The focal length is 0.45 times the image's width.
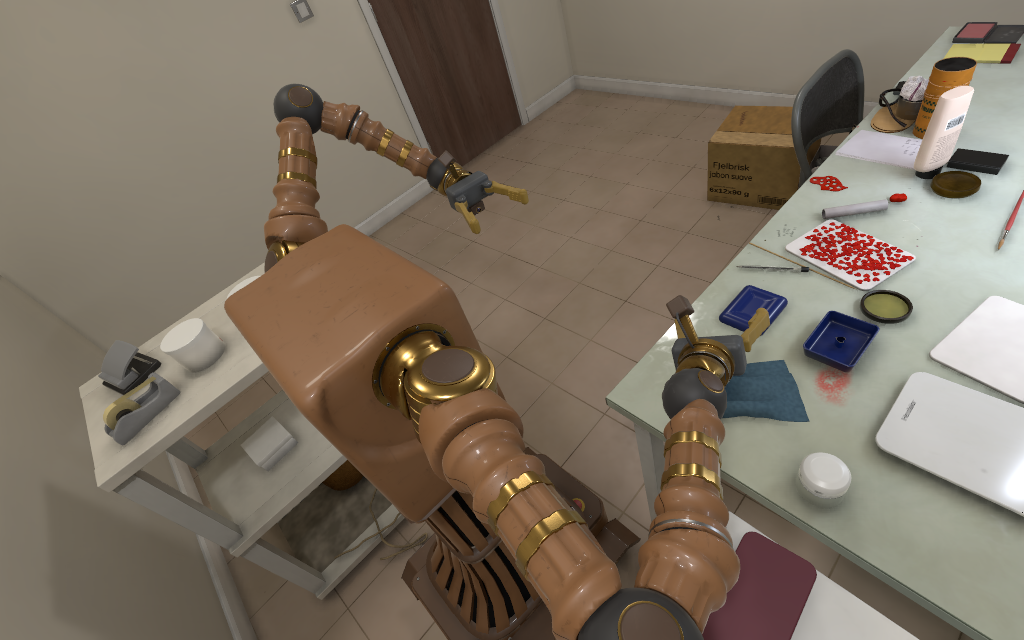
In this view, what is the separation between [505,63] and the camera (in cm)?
330.2

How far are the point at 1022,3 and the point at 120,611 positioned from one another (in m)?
3.573

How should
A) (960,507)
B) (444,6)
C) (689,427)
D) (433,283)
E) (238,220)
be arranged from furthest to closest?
(444,6) → (238,220) → (960,507) → (433,283) → (689,427)

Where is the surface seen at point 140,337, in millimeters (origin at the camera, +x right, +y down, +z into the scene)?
(-1911, 90, 2487)

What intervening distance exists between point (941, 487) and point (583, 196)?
2.278 metres

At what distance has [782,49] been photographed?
8.483ft

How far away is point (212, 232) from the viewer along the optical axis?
2517 mm

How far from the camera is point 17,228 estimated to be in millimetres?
2028

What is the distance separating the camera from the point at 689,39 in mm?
2912

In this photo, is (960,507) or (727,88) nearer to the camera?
(960,507)

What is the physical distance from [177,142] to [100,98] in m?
0.302

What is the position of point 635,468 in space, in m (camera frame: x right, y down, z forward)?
(0.406, 0.488, 1.590)

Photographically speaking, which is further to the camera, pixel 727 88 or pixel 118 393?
pixel 727 88

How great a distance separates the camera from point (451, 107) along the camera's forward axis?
10.359 feet

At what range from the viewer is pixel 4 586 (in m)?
0.945

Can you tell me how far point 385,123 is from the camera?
2903 mm

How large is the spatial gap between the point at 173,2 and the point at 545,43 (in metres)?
2.266

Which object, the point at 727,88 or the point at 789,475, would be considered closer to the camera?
the point at 789,475

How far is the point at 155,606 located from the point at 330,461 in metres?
0.564

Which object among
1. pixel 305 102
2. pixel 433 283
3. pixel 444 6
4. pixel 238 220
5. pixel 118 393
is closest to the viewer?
pixel 433 283

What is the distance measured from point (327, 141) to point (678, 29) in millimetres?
2187

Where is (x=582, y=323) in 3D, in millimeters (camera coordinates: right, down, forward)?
(305, 15, 2090)

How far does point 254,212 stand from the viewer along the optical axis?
2.614 meters
